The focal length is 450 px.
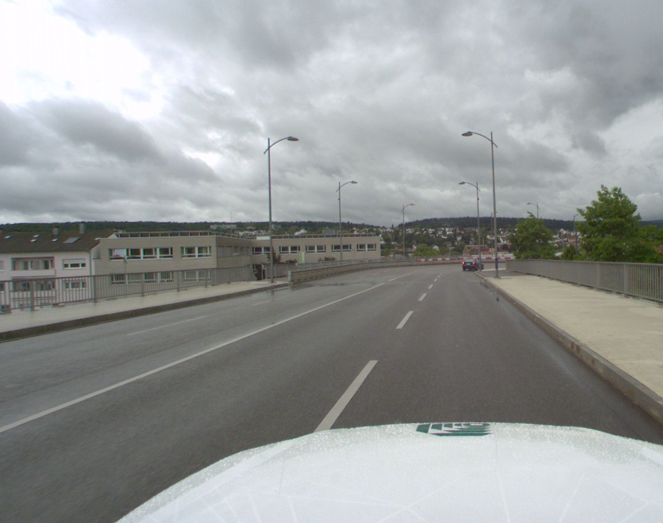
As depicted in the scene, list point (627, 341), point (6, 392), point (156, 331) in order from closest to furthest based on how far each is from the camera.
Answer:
point (627, 341) → point (6, 392) → point (156, 331)

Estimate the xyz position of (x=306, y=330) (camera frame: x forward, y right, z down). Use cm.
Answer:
(991, -42, 142)

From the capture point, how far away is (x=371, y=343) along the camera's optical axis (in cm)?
794

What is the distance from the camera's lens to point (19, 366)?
27.3 ft

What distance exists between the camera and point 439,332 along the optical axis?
28.5ft

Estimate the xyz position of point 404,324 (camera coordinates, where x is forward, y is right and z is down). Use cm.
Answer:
(979, 164, 137)

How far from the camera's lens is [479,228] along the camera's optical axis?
40995 millimetres

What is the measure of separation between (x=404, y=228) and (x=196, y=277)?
40897 millimetres

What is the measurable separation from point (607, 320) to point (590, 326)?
2.54 feet

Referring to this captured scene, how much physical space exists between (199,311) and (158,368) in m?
8.41

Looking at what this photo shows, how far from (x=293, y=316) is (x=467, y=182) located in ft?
109

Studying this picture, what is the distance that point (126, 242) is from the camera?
69643 millimetres

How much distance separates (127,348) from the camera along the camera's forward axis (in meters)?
9.10

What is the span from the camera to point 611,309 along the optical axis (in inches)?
352

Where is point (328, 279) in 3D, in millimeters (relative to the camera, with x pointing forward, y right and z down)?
(32540, 72, 1249)

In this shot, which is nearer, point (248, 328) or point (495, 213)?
point (248, 328)

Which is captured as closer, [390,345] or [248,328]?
[390,345]

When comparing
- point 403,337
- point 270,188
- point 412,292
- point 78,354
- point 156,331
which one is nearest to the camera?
point 403,337

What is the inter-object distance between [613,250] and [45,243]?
7200 centimetres

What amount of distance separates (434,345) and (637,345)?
10.3 feet

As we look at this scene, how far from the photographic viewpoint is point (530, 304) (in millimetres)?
11079

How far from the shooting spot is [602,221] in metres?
25.5

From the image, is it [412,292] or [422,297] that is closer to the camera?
[422,297]
